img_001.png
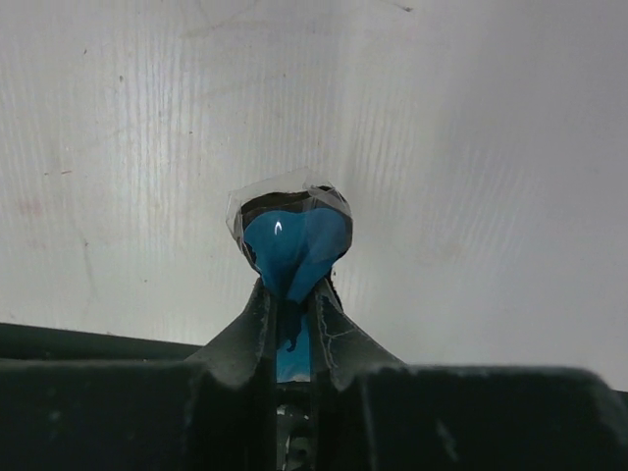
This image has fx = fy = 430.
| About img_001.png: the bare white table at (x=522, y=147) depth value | 22.6 centimeters |
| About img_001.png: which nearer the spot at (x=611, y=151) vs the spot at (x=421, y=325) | The spot at (x=611, y=151) |
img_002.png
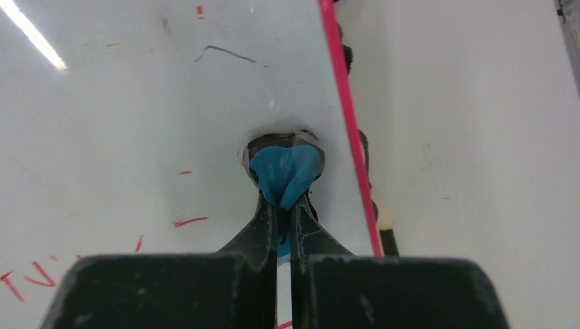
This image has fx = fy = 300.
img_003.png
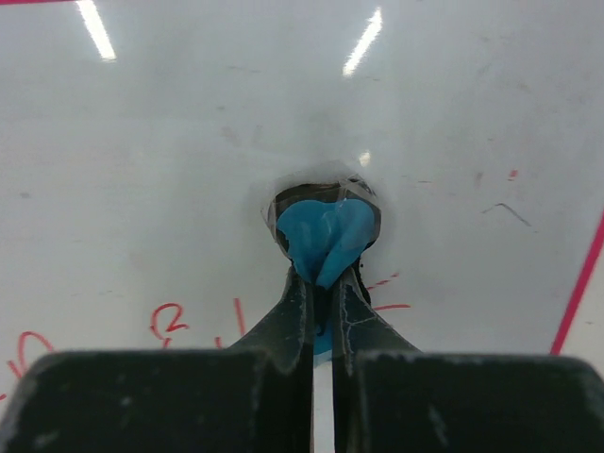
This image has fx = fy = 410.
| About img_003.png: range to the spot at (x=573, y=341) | 32.3 centimeters |
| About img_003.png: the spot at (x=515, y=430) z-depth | 3.0 centimeters |
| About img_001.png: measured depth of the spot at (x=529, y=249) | 24.9 centimeters |
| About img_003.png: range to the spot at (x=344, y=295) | 11.0 centimeters |
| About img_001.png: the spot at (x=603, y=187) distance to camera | 23.4 centimeters |
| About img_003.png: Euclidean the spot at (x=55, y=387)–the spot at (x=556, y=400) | 4.0 centimeters |
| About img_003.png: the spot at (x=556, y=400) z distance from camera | 3.1 centimeters |
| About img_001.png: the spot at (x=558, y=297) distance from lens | 26.1 centimeters |
